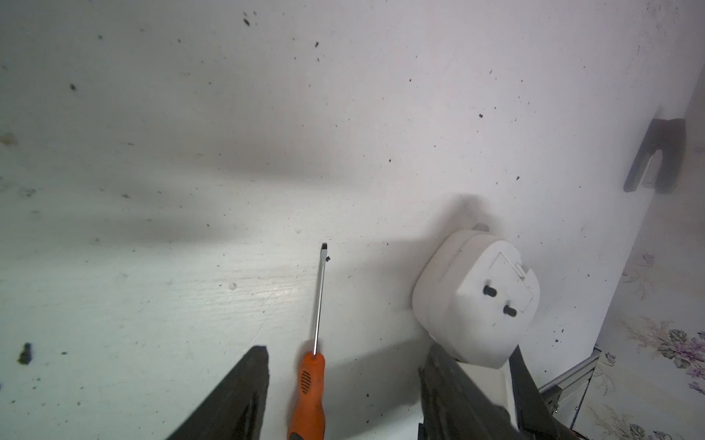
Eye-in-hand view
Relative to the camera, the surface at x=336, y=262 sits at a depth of 165 millimeters.
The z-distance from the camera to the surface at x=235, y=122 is 118 millimeters.
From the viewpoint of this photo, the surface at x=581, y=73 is 250 millimeters away.
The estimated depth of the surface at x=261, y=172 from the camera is 129 millimeters.
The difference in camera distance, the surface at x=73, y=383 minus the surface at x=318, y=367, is -54 millimeters.
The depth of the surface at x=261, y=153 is 127 millimeters.
